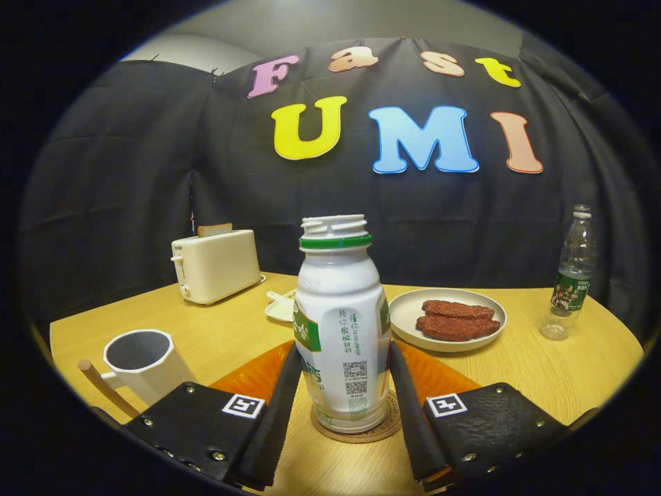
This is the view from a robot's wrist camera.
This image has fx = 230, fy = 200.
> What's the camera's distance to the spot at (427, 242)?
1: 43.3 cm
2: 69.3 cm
2
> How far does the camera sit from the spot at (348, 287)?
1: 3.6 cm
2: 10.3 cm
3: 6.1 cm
2
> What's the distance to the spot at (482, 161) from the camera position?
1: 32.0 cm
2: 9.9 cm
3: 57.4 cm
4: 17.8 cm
3
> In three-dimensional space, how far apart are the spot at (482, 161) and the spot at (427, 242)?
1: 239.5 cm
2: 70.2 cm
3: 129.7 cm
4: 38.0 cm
4
